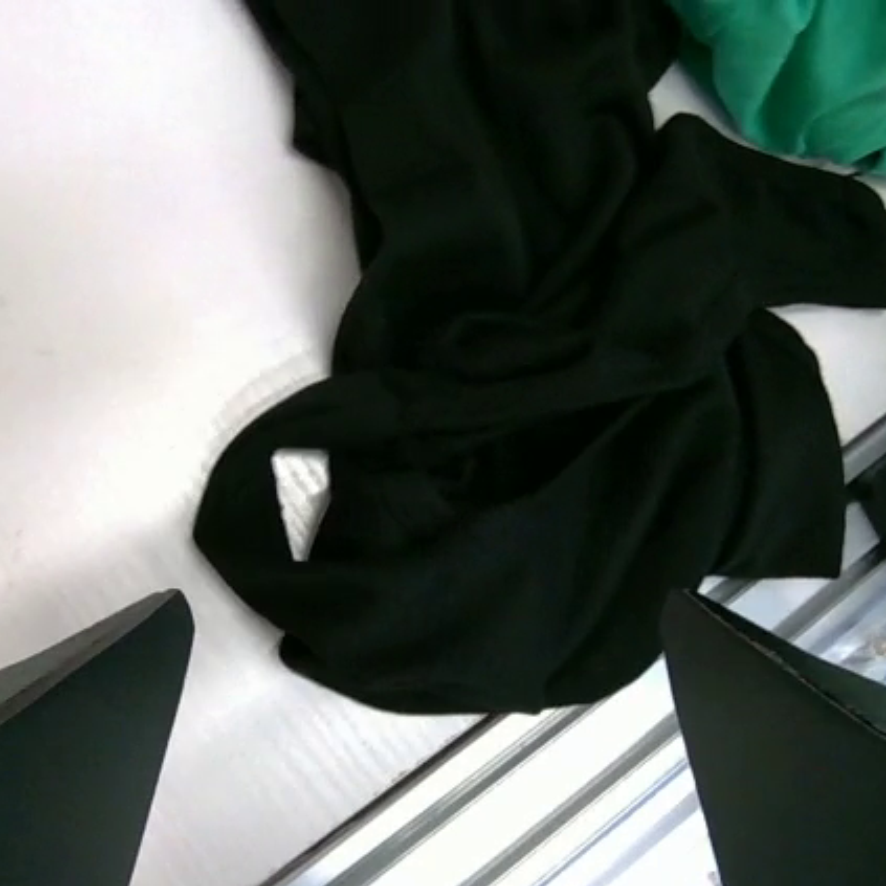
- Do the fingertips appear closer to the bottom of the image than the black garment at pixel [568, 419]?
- Yes
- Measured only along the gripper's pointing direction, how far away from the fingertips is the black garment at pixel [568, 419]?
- About 11.9 centimeters
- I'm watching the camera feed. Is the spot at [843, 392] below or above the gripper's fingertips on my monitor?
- Above
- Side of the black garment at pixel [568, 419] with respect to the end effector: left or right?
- Right
